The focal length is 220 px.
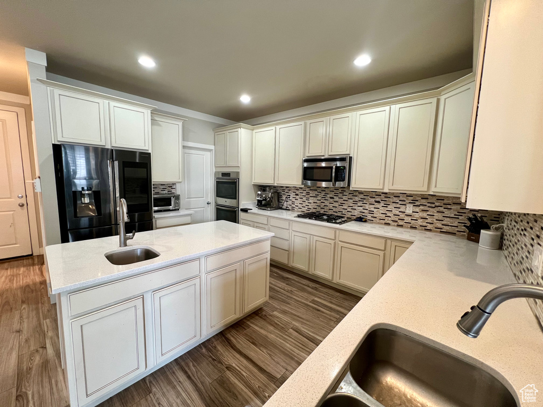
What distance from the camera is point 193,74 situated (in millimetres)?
2678

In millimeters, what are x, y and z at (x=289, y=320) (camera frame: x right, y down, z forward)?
(183, 1210, 2297)

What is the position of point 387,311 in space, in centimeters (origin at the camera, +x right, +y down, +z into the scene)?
(51, 48, 98)

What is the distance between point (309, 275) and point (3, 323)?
336 centimetres

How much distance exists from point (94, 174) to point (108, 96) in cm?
97

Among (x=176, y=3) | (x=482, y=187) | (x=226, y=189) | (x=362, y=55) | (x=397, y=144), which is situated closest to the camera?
(x=482, y=187)

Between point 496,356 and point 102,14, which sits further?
point 102,14

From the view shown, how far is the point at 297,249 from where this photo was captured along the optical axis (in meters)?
3.29

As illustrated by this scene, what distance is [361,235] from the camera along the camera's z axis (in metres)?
2.64

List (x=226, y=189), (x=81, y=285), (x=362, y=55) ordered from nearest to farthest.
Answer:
1. (x=81, y=285)
2. (x=362, y=55)
3. (x=226, y=189)

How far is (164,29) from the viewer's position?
1.88 m

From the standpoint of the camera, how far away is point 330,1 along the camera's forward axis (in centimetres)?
154

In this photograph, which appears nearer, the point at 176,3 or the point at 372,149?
the point at 176,3

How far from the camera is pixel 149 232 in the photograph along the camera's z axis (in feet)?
7.40

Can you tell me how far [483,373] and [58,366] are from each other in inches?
103

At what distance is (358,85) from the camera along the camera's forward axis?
2.90 m

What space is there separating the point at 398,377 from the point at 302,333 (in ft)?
4.50

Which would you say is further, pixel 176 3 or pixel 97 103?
pixel 97 103

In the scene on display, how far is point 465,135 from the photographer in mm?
2076

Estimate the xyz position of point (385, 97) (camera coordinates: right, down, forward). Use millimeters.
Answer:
(1518, -1419, 2975)

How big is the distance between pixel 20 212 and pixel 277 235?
4.21 m

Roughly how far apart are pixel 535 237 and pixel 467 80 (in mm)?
1607

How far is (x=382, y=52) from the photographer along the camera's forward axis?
2.14 meters
